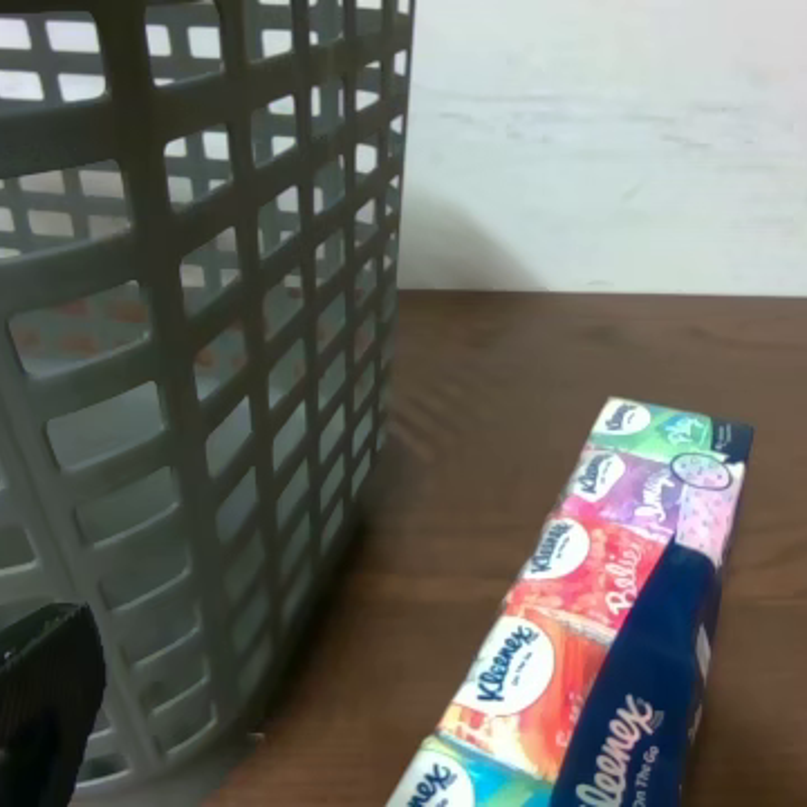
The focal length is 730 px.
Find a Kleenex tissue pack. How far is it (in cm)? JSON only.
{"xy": [574, 713], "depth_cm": 21.3}
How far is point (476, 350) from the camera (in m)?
0.535
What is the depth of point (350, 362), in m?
0.275
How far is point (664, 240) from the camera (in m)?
0.610
